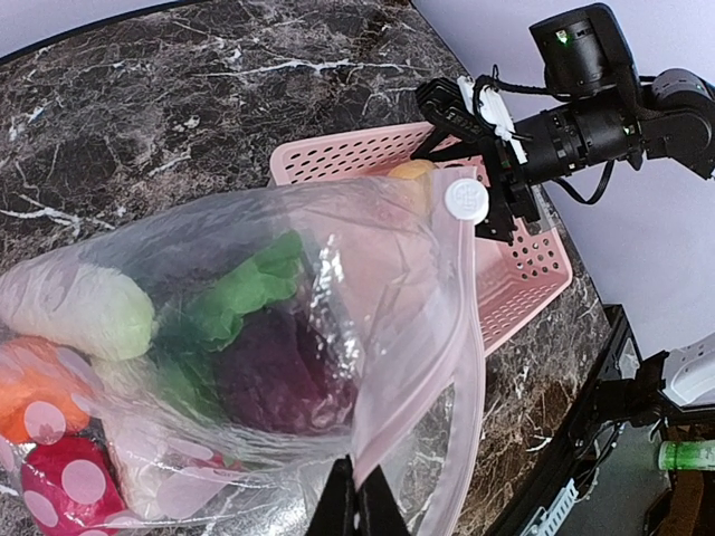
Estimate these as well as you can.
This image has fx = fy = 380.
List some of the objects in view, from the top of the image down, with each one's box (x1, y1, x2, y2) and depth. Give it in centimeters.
pink plastic basket: [270, 123, 572, 355]; 44.1 cm
red polka dot object: [21, 437, 125, 536]; 15.8 cm

